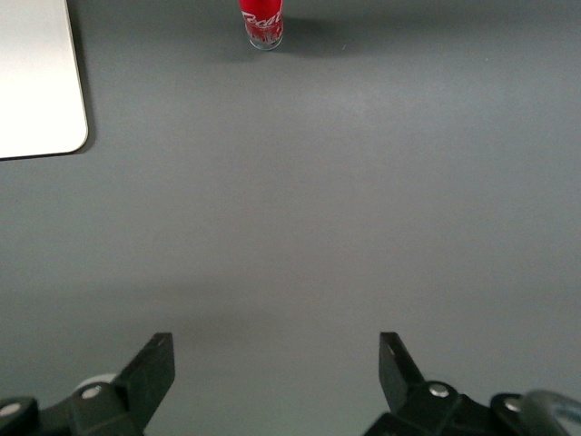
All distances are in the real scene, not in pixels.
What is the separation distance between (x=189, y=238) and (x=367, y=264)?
284 millimetres

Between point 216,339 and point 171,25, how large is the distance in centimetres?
48.4

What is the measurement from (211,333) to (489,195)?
499 mm

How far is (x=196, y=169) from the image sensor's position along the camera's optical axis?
20.98 inches

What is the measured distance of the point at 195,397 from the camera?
575 millimetres

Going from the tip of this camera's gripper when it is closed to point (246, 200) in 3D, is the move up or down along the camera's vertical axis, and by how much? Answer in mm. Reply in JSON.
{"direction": "up", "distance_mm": 82}

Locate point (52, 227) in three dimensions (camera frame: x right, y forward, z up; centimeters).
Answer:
(-37.4, 53.5, -1.4)

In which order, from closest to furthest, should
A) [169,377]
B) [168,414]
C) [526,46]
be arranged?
[169,377] → [526,46] → [168,414]

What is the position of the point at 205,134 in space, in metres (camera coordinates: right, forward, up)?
(-0.134, 0.528, 0.126)

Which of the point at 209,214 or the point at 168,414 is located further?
the point at 168,414

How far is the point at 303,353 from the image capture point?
22.59 inches

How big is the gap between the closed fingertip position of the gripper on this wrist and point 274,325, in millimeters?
429

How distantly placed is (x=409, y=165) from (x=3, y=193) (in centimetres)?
62.4

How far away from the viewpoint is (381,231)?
555 mm

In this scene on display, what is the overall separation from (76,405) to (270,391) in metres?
0.541

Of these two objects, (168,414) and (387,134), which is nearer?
(387,134)

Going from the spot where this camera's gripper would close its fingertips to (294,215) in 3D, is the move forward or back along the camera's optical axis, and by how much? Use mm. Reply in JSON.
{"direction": "forward", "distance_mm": 392}

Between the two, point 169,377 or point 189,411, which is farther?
point 189,411

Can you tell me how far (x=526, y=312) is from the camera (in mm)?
582

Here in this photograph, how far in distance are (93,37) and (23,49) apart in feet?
0.335

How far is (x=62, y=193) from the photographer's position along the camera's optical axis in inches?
20.84

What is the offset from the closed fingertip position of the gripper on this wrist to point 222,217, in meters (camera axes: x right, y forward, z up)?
(-0.101, 0.388, 0.055)

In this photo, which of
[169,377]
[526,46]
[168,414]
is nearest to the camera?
[169,377]

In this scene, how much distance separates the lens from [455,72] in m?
0.531

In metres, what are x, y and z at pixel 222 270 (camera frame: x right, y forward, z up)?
(-0.113, 0.552, -0.082)

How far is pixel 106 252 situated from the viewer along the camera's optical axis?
0.542m

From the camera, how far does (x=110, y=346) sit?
0.559m
